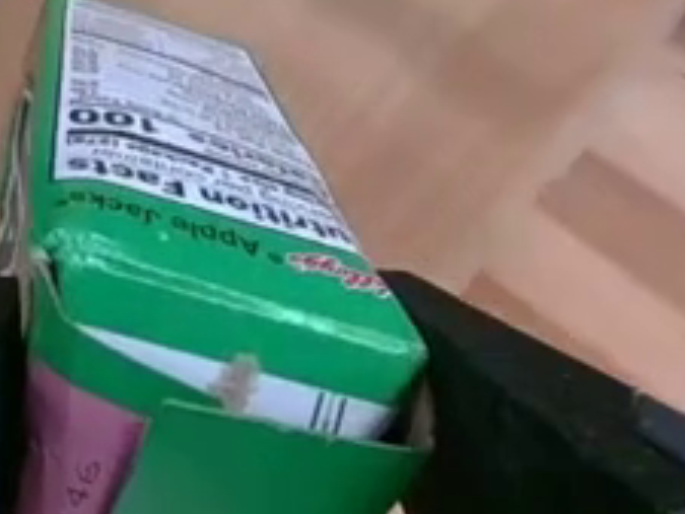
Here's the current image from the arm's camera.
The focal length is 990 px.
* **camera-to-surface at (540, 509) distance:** 8 centimetres.
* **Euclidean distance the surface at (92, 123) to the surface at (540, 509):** 6 centimetres.
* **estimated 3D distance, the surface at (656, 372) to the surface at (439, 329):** 29 centimetres.
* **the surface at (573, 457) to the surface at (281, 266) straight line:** 3 centimetres.
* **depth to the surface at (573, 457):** 7 centimetres.
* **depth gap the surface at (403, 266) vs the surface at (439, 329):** 13 centimetres.
